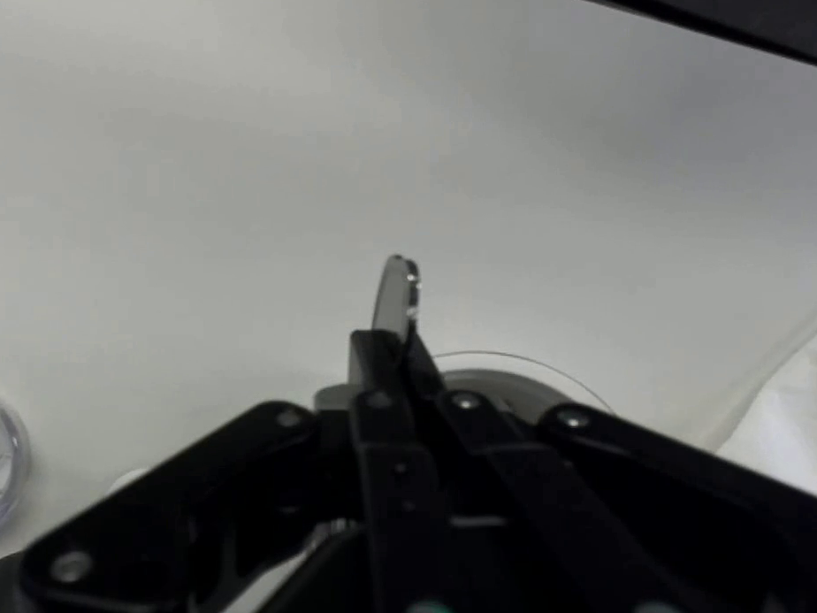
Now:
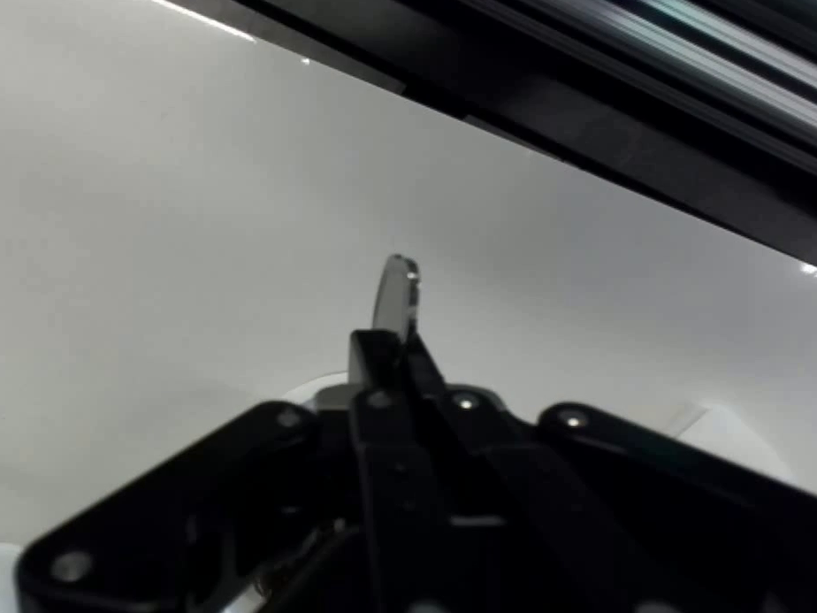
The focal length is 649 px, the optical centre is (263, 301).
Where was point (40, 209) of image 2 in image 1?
[139, 144]
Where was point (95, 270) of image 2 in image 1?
[201, 199]
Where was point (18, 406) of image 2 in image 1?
[144, 338]
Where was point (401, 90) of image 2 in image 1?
out of view
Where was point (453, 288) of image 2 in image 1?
[567, 179]
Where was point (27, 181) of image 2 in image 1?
[124, 118]
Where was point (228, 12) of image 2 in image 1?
out of view
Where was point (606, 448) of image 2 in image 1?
on the gripper
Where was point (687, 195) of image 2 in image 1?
out of view
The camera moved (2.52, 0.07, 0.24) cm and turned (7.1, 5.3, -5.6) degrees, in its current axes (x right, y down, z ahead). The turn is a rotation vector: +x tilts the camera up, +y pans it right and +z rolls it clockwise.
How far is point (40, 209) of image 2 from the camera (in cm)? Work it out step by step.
In image 1: (139, 144)
Lens distortion: small
Corrected for the turn = (139, 144) rotated by (-7.1, -5.3, 5.6) degrees = (91, 210)
Parallax in x = 91 - 40 = 51 px
Pixels from centre = 91 - 263 = -172 px
Depth = (focal length × move right - pixels from centre × move ahead) / parallax = (649 × 2.52 - (-172) × 0.24) / 51 = (1635.48 - (-41.28)) / 51 = 1676.76 / 51 = 32.9 cm
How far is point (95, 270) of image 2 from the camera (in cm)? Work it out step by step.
In image 1: (201, 199)
Lens distortion: small
Corrected for the turn = (201, 199) rotated by (-7.1, -5.3, 5.6) degrees = (147, 271)
Parallax in x = 147 - 95 = 52 px
Pixels from centre = 147 - 263 = -116 px
Depth = (focal length × move right - pixels from centre × move ahead) / parallax = (649 × 2.52 - (-116) × 0.24) / 52 = (1635.48 - (-27.84)) / 52 = 1663.32 / 52 = 32.0 cm
